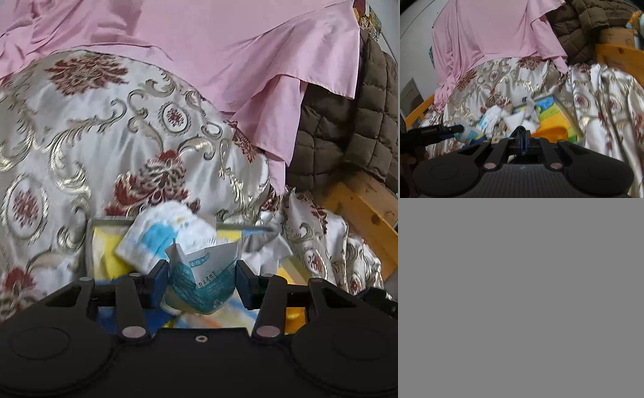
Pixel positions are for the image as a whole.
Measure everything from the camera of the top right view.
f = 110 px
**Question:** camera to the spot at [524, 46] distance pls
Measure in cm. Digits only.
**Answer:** 75.5

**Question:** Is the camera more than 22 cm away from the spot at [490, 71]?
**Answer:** Yes

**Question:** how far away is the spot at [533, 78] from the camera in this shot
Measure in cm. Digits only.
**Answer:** 46.9

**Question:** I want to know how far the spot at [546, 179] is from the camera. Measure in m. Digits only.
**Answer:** 0.045

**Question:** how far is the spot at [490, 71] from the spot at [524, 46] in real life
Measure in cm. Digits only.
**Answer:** 38.0

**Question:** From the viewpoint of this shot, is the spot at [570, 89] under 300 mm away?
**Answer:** No

